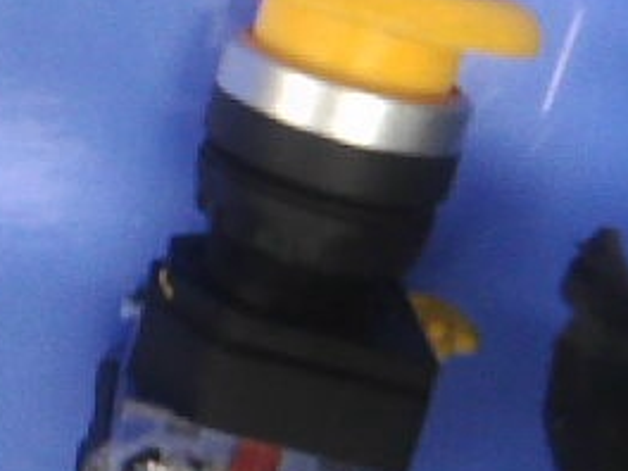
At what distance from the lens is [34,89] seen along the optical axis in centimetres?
14.7

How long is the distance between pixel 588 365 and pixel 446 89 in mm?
34

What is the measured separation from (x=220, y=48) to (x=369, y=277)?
0.038 metres

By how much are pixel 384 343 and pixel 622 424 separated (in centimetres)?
3.5

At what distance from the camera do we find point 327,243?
12.8 centimetres

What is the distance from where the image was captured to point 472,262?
160mm

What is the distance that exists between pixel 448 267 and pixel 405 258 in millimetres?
28

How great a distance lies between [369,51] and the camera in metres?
0.122

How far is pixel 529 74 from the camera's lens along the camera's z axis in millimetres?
154

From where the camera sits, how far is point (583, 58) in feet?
0.506

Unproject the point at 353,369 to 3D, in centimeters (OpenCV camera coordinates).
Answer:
(0.4, 1.5, 13.2)

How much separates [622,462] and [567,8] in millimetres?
68

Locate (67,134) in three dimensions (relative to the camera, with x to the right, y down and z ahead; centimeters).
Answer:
(-3.2, -1.3, 14.9)

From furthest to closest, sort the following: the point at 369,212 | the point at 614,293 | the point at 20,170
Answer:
the point at 20,170 > the point at 369,212 > the point at 614,293

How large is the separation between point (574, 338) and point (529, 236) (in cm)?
4.5

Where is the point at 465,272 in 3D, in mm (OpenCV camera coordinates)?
(20, 5, 160)

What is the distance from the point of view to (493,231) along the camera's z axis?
0.521ft

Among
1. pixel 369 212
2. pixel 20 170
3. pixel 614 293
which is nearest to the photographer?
pixel 614 293

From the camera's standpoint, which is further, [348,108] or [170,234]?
[170,234]

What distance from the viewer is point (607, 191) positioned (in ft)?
0.521

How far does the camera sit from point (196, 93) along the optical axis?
150mm
